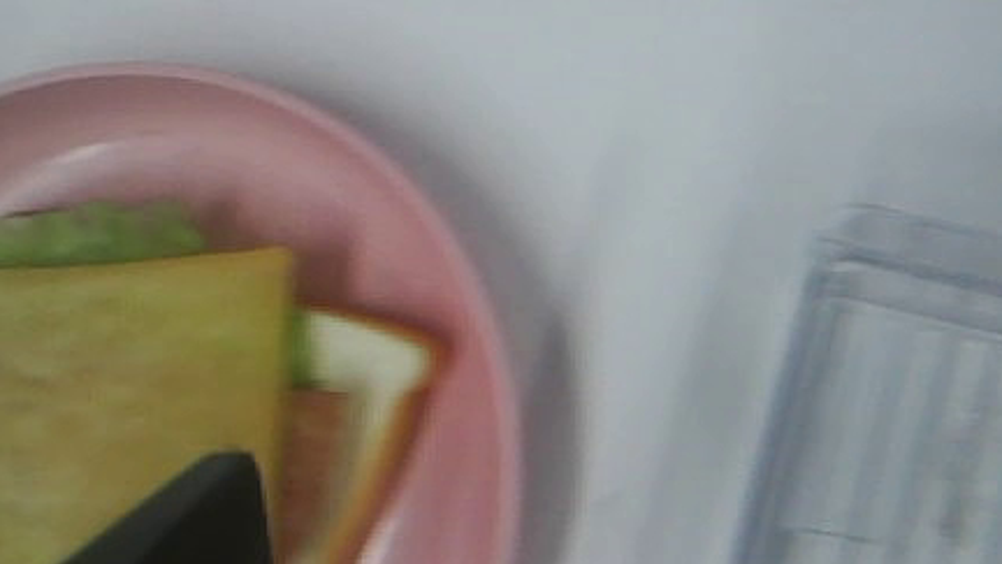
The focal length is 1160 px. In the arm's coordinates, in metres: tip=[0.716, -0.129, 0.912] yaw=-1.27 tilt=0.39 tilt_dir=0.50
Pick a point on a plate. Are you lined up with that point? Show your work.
Plate: pixel (267, 170)
Where the gripper would land: (665, 346)
Gap right in the image ≈ -0.102 m
Gap up in the image ≈ 0.044 m
Image right, in the arm's axes = (cos(yaw), sin(yaw)) = (cos(-1.27), sin(-1.27)) = (0.296, -0.955)
Image up, in the arm's axes = (-sin(yaw), cos(yaw)) = (0.955, 0.296)
Move = gap right × image right + gap up × image up = -0.102 × (0.296, -0.955) + 0.044 × (0.955, 0.296) = (0.012, 0.110) m
New position = tip + move = (0.716, -0.129) + (0.012, 0.110) = (0.728, -0.019) m
Distance to move = √(0.012² + 0.110²) = 0.111 m
Lined up (within 0.02 m)? 0.111 ≥ 0.02, so no
